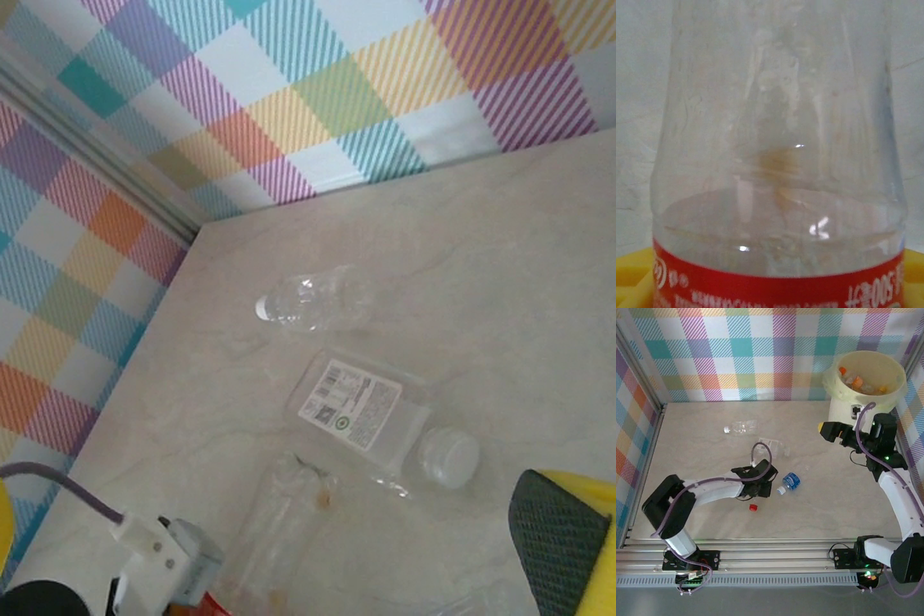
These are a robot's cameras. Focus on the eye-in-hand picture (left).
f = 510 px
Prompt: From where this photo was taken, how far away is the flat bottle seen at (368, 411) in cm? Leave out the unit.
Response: 39.8

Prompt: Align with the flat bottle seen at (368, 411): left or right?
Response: right

